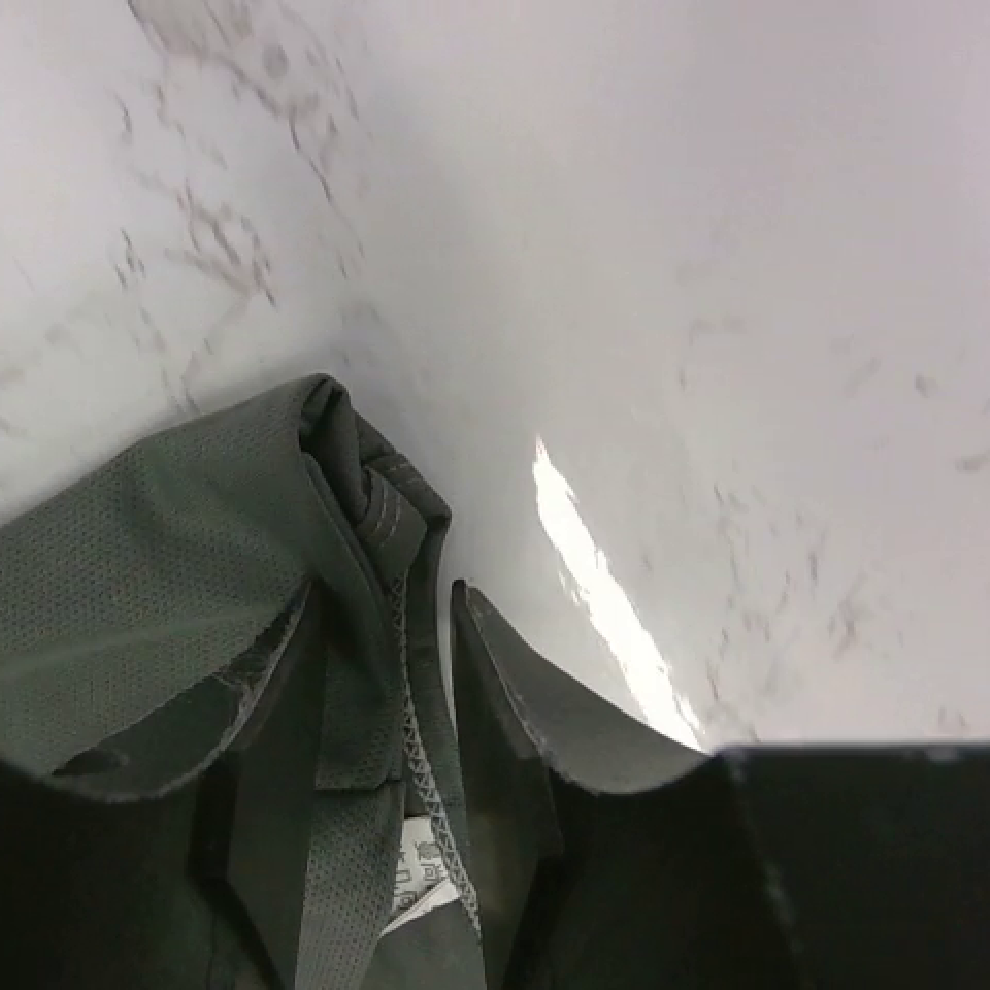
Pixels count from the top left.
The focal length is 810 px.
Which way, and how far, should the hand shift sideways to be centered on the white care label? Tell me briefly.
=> Something like 0.3 inches to the right.
